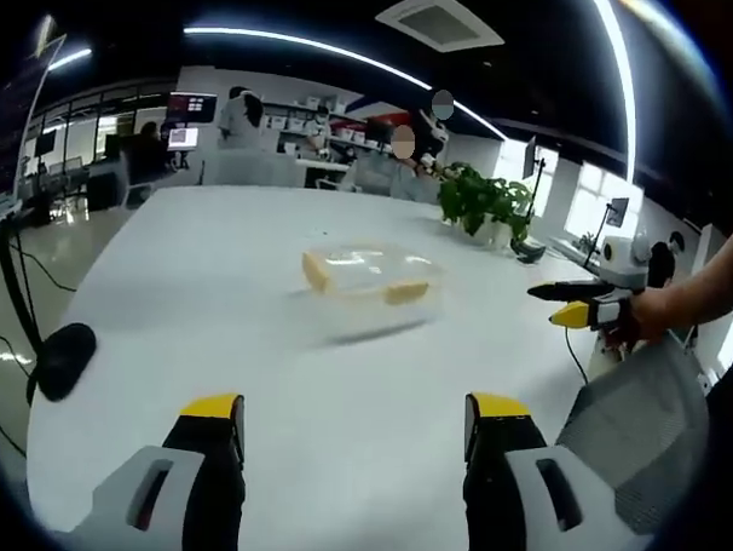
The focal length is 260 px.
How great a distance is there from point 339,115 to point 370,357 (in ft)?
19.38

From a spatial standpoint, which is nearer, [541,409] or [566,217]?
[541,409]

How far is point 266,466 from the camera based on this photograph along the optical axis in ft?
0.44

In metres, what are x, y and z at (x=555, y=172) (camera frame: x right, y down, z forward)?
(4.224, -2.300, 4.213)

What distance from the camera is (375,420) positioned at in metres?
0.20

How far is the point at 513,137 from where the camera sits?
4731 millimetres

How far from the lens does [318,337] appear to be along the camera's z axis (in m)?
0.28

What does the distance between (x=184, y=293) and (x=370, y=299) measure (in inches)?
9.64

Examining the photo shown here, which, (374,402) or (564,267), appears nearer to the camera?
(374,402)

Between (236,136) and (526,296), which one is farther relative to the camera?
(236,136)

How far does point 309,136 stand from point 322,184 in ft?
6.93

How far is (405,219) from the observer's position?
93.5cm

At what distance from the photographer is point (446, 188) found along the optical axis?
2.745ft

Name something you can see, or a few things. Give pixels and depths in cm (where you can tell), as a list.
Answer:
- tabletop [229, 297]: 29.8 cm
- clear container [373, 277]

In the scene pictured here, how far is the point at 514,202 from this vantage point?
766 mm

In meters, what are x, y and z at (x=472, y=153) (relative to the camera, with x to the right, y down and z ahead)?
(2.709, -3.130, 5.632)

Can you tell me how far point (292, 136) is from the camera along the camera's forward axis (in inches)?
187.62

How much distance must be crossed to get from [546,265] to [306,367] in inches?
43.46
